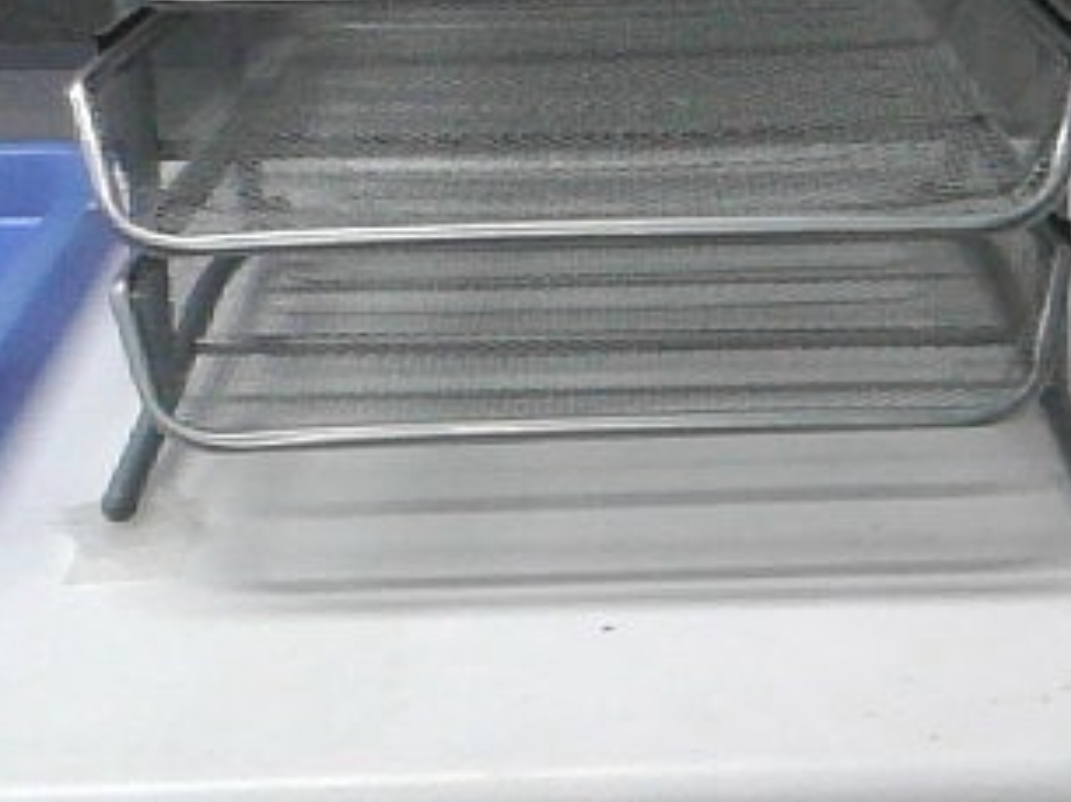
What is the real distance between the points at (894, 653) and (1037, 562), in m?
0.06
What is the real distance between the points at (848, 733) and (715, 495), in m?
0.12
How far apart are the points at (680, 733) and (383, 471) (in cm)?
16.4
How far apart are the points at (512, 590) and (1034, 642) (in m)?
0.14
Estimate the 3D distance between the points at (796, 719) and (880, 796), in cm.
3.0
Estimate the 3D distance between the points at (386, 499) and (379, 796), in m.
0.14
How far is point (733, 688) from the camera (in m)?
0.42
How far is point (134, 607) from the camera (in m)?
0.46
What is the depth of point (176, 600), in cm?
46.4
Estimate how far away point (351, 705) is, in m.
0.42
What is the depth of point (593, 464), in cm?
53.3
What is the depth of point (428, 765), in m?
0.40
